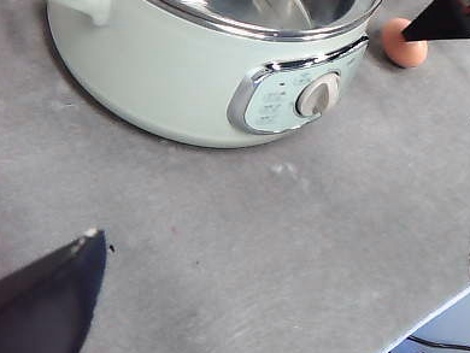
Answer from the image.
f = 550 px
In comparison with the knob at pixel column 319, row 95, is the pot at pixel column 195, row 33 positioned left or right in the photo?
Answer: Left.
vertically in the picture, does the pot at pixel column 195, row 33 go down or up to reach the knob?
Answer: Down.
